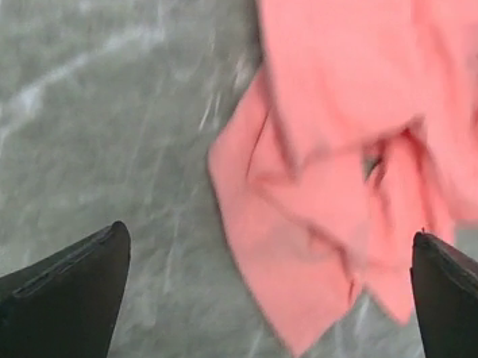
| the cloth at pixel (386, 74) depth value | 38.2 centimetres |
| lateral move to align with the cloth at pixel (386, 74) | 7.3 centimetres to the right |
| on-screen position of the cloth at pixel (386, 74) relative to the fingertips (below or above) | above |
